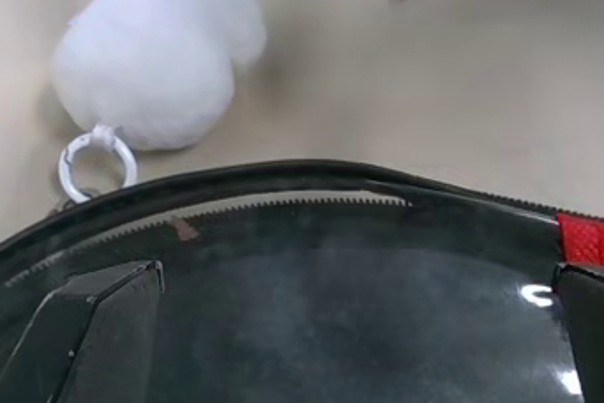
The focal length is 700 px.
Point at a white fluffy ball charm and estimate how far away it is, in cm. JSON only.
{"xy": [149, 59], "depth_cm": 18.3}
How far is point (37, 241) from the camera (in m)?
0.156
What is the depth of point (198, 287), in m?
0.154
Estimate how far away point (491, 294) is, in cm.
15.2
